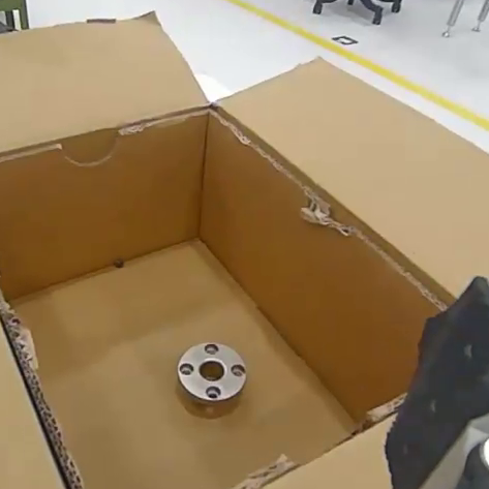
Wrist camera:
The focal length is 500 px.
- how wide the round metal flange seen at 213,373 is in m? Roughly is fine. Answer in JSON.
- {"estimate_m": 0.06}
